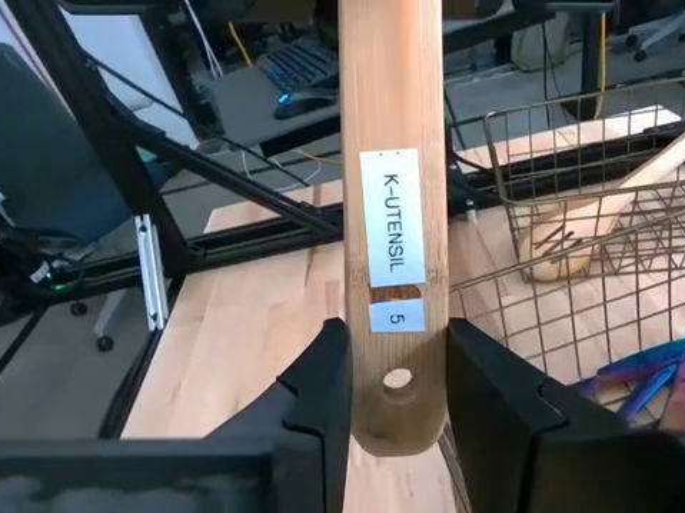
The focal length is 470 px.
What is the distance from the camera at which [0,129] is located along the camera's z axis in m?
2.107

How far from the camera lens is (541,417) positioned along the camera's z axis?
0.198ft

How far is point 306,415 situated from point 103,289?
2.459 feet

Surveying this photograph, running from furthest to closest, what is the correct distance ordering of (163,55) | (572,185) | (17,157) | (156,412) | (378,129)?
(163,55), (17,157), (572,185), (156,412), (378,129)

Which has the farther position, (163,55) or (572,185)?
(163,55)

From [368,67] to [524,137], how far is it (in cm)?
73.9

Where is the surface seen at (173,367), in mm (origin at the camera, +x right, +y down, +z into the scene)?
(-194, 128, 536)

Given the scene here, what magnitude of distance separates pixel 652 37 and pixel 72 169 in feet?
13.060

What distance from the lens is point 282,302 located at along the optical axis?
580 mm

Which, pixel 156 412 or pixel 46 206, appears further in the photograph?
pixel 46 206

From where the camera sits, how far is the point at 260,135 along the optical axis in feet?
3.081

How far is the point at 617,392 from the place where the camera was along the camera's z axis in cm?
36.4

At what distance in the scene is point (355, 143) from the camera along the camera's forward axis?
100mm

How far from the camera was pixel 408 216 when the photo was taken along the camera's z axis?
10.0cm

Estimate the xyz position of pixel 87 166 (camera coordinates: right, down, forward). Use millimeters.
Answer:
(-1363, -483, 2505)

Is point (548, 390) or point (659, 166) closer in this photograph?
point (548, 390)

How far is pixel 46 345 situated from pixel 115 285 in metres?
2.094

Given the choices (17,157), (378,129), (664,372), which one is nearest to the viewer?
(378,129)

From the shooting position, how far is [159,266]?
636 mm

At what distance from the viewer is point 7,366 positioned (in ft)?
7.645

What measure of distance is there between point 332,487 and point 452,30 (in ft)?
3.335

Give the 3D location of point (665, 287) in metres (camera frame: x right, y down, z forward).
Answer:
(0.316, 0.031, 0.437)

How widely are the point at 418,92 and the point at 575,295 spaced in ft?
1.417
